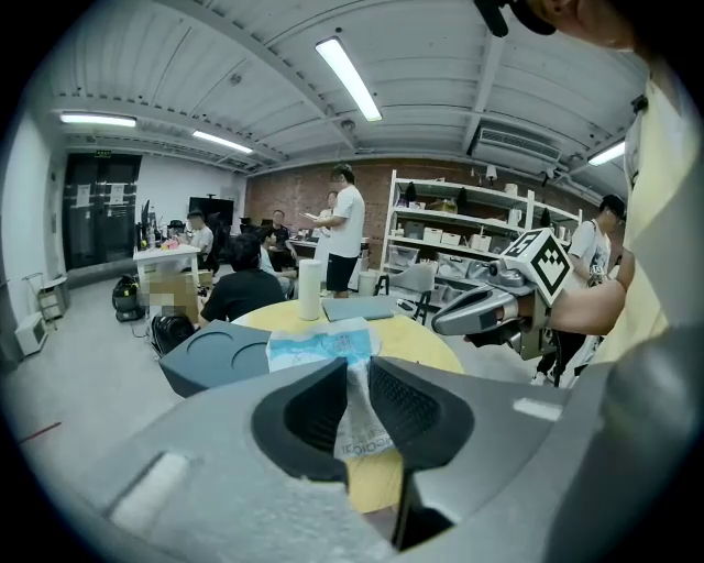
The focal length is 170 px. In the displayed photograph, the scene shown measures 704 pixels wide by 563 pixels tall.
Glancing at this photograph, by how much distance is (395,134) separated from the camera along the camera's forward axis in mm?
2347

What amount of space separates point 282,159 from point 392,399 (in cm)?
487.6

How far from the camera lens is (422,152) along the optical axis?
241.8cm

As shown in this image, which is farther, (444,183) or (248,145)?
(248,145)

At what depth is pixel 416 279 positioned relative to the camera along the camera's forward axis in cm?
150.3

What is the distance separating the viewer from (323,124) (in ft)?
7.411

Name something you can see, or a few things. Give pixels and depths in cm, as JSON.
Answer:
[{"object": "packet", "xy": [360, 423], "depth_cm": 10.0}]

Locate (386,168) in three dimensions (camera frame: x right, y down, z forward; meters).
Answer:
(0.618, -2.086, 2.791)

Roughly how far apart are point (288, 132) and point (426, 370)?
399.2cm

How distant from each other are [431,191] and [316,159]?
8.660 ft

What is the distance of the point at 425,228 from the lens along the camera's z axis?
88.66 inches

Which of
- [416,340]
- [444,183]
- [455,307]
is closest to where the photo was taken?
[455,307]

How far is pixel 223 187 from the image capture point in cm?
355.6

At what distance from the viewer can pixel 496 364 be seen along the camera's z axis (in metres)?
1.252

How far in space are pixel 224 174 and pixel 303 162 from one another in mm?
2405

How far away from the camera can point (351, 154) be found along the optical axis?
2.951 metres

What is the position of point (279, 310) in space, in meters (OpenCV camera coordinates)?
(-0.235, 0.103, 0.494)

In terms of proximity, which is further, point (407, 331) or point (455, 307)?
point (407, 331)
